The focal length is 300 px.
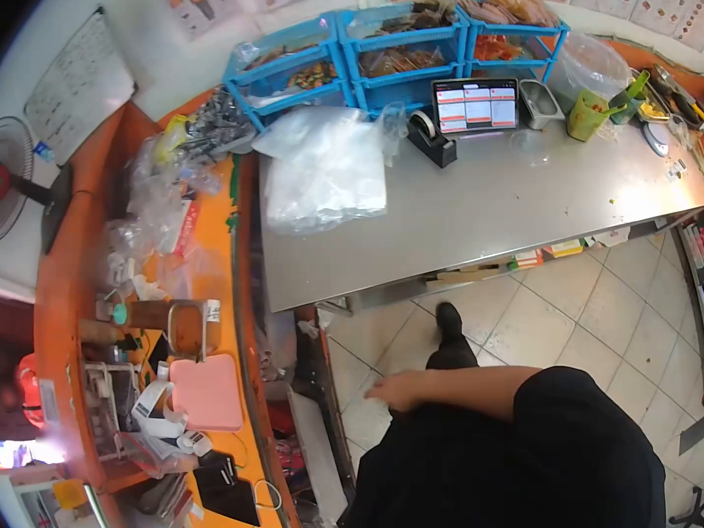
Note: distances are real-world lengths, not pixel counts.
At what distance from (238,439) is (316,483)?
470 mm

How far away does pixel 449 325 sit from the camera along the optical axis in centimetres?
132.9

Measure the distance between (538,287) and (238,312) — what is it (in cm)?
139.9

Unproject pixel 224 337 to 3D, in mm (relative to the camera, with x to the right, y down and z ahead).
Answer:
(-376, 201, 799)

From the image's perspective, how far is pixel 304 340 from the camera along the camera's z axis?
5.015 feet

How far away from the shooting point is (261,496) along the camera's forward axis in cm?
65.7

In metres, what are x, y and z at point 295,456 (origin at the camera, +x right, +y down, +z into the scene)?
(-0.273, 0.793, 1.077)

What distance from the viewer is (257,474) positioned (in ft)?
2.245

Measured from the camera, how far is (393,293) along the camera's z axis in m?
1.458

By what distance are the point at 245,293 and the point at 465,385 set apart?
0.655m

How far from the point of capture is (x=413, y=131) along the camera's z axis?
0.785 m

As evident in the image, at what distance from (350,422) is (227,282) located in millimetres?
1060

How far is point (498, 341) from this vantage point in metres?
1.379

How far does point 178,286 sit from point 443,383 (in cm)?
84.1

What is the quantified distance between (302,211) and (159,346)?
71.8cm

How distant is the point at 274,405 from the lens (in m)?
1.288

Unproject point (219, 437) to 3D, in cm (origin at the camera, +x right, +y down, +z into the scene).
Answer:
(-43.0, 50.2, 74.6)

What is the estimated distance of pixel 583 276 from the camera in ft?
4.178
